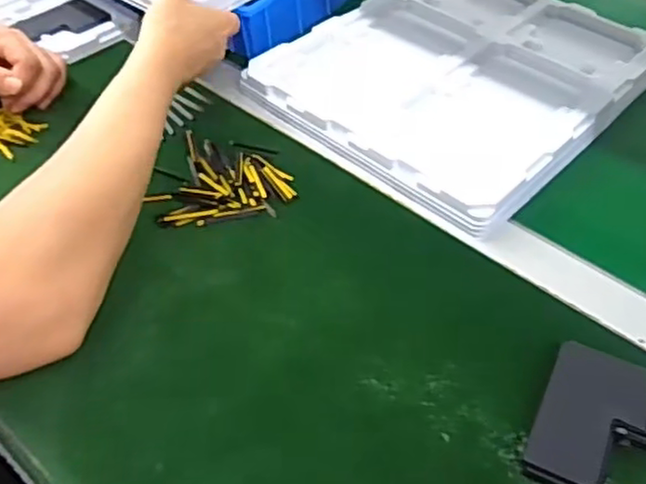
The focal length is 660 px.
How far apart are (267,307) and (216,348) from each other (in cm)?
4.3

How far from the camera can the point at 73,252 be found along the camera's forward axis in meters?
0.41

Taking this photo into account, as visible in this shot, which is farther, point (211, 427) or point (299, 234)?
point (299, 234)

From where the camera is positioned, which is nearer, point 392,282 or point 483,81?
point 392,282

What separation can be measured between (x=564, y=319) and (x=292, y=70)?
1.084 ft

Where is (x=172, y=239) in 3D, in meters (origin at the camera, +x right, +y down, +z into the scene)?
(-0.109, -0.003, 0.509)

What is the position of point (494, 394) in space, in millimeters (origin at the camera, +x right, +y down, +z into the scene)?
(108, 96, 410)

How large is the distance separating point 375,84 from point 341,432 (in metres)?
0.32

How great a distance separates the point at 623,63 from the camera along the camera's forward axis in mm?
592

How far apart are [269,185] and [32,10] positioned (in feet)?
1.26

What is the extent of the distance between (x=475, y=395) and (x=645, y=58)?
387 millimetres

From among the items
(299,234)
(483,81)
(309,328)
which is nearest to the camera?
(309,328)

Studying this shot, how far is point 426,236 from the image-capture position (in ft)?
1.63

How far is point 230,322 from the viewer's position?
450mm

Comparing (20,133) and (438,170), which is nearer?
(438,170)

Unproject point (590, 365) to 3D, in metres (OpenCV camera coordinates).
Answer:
(0.165, 0.076, 0.394)

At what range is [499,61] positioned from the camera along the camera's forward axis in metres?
0.61

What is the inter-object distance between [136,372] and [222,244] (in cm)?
11.4

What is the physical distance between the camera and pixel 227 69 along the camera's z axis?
0.64m

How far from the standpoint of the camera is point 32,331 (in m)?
0.40

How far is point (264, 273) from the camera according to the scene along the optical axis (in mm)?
479

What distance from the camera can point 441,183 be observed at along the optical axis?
0.50 m

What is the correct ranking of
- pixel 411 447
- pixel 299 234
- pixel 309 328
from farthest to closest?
1. pixel 299 234
2. pixel 309 328
3. pixel 411 447
